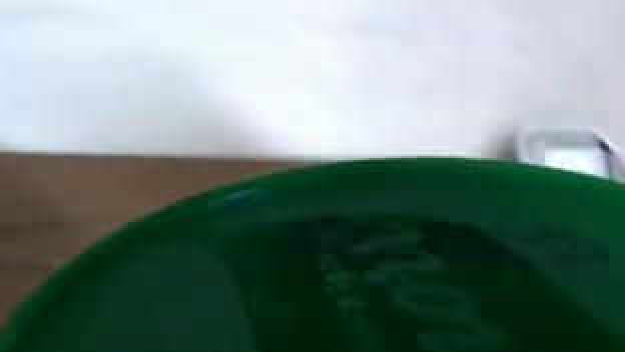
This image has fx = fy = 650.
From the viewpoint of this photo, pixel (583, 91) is 529 millimetres away.
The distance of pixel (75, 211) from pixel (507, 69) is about 366 millimetres.
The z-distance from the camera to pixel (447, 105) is 544 millimetres.
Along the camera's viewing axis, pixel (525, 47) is 497 millimetres out.
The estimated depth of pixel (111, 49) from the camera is 510 millimetres.
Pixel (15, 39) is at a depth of 505 millimetres.
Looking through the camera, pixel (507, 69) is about 514 millimetres away.
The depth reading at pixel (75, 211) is 558 millimetres.
